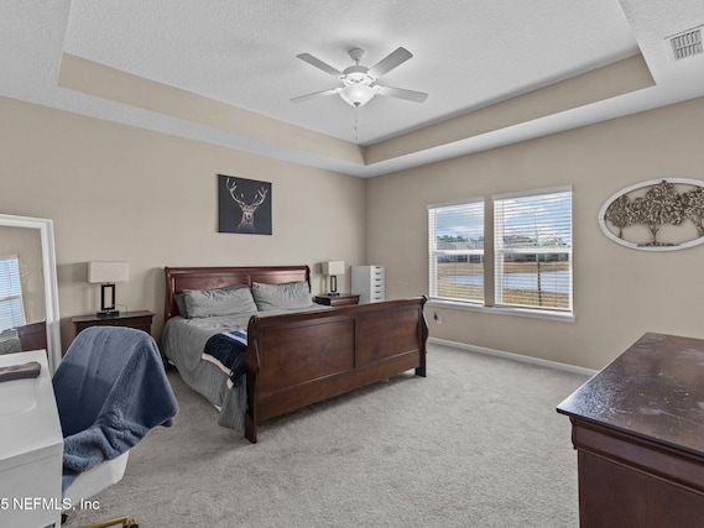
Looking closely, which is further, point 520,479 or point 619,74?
point 619,74

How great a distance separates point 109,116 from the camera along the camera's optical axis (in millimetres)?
3730

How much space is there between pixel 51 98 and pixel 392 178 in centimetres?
434

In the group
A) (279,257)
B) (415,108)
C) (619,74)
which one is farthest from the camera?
(279,257)

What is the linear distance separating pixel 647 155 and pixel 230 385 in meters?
4.36

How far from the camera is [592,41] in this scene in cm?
280

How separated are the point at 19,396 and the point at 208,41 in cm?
273

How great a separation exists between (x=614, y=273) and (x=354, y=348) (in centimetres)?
285

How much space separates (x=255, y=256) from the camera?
198 inches

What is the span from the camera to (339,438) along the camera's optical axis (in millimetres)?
2590

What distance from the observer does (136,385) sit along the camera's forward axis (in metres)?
1.40

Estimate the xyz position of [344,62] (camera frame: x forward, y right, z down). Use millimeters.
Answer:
(3168, -64, -1790)

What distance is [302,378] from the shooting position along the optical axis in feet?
9.48

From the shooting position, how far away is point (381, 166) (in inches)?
219

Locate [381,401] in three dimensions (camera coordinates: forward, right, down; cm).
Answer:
(324, 27, 125)

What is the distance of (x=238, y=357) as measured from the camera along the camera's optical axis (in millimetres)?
2642

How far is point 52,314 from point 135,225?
118cm

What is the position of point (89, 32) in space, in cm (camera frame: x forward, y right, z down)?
(276, -200, -177)

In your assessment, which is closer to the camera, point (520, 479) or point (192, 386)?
point (520, 479)

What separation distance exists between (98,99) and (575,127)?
15.9ft

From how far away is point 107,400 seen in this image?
1.36 meters

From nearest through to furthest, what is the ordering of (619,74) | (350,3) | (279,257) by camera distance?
(350,3)
(619,74)
(279,257)

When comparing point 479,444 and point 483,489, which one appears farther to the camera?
point 479,444
